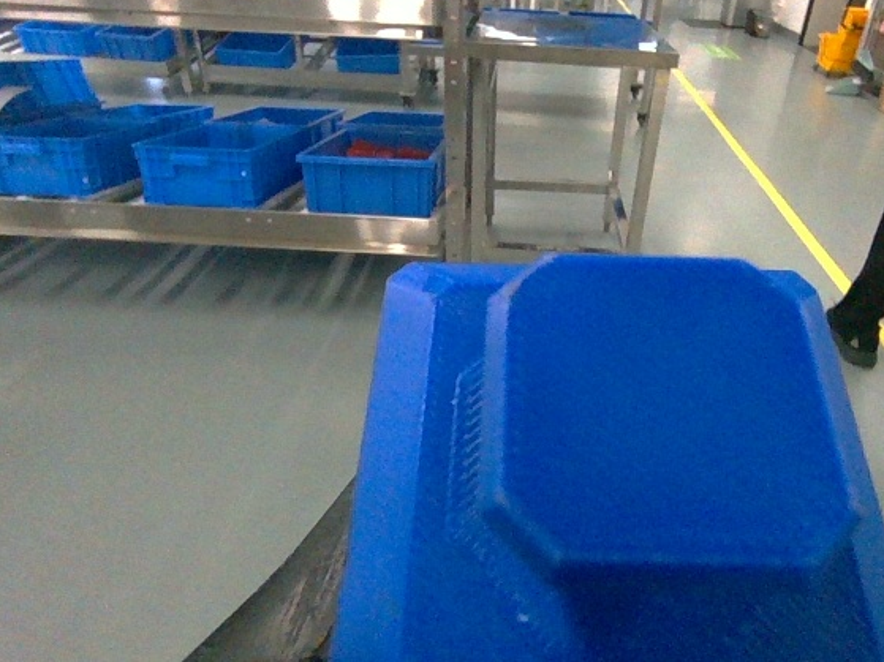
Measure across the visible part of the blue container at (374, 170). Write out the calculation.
True size ~ 35.7 cm
Endpoints: (302, 166), (441, 174)
Size in the image = sqrt((441 - 302)**2 + (174 - 166)**2) = 139 px
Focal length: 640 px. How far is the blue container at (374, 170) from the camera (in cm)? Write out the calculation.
Distance from the camera = focal length * true size / size in the image = 640 * 35.7 / 139 = 164.4 cm
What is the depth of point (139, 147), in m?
1.659
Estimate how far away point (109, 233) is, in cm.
170.7
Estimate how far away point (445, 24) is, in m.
1.528
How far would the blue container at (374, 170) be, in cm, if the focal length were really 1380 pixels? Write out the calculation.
Distance from the camera = focal length * true size / size in the image = 1380 * 35.7 / 139 = 354.4 cm
